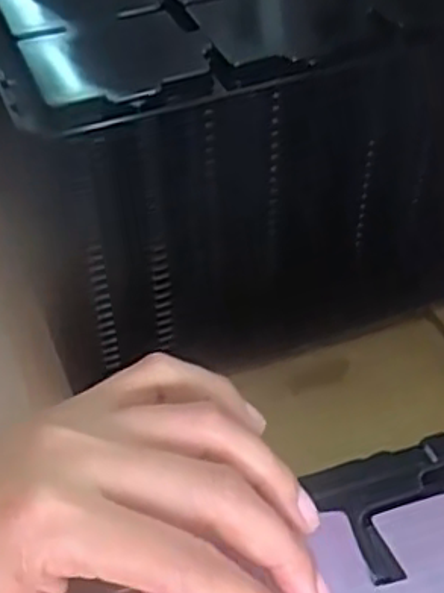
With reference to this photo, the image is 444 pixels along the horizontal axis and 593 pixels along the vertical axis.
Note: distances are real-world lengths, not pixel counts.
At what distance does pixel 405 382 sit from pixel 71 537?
424 millimetres

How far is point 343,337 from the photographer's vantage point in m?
0.633

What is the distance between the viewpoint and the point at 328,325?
620 millimetres

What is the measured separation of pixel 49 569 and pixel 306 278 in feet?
1.216

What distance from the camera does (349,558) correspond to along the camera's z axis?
303mm

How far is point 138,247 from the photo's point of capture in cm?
54.3

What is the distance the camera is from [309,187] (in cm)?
52.0

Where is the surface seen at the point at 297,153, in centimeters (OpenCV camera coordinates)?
(4.3, -8.1, 49.7)

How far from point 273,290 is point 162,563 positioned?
355mm

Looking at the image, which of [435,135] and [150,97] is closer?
[150,97]

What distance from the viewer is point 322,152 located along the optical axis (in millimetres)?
502

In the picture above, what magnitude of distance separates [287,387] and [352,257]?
0.104 metres

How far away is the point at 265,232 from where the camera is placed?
54.1cm

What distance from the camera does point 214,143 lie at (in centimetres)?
47.2

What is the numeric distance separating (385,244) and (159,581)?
0.380 meters

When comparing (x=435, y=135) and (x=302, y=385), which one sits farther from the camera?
(x=302, y=385)

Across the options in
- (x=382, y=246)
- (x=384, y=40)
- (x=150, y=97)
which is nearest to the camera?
(x=150, y=97)

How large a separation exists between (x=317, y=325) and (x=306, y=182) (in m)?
0.136

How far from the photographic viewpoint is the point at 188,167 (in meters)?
0.486

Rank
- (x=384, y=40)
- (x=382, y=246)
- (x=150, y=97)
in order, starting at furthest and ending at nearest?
(x=382, y=246), (x=384, y=40), (x=150, y=97)

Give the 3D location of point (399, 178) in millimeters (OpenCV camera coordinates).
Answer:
(110, -73, 541)

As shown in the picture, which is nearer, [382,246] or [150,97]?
[150,97]

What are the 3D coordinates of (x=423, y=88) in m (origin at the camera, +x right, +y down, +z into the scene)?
(0.116, -0.118, 0.503)
